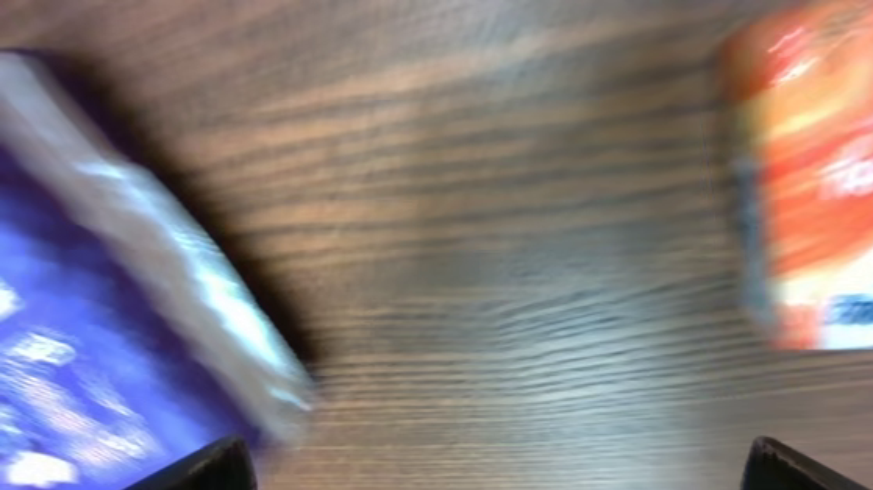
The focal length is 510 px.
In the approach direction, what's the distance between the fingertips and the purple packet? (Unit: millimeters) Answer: 54 millimetres.
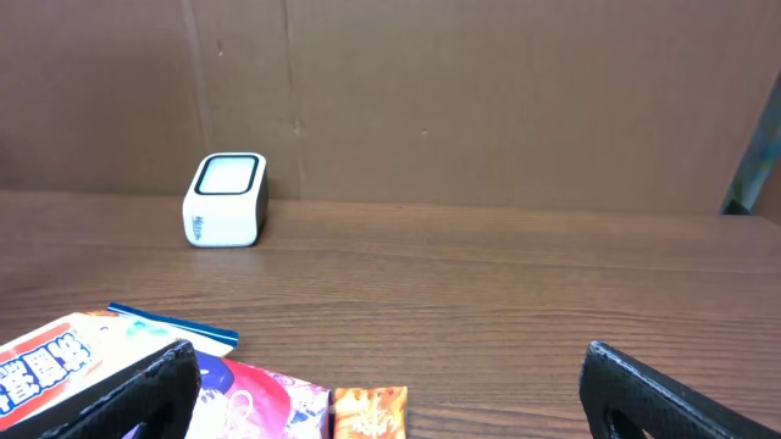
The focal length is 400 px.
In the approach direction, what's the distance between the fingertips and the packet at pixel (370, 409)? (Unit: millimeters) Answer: 113 millimetres.
